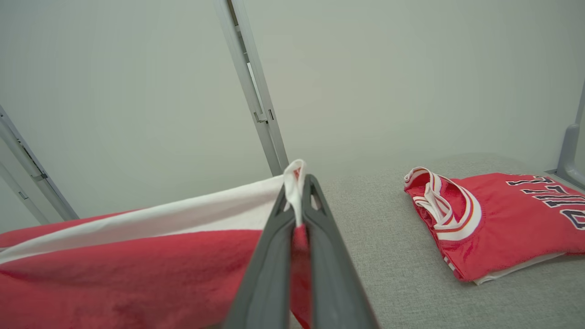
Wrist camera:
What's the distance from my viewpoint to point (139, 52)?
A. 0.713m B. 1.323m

A. 0.713m

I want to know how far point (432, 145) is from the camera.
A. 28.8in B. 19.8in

A. 28.8in

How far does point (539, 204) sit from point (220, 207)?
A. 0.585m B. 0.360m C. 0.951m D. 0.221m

B. 0.360m

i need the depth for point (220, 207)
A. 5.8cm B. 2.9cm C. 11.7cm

C. 11.7cm

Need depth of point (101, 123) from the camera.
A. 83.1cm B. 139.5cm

A. 83.1cm

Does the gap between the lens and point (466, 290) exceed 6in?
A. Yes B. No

A. Yes

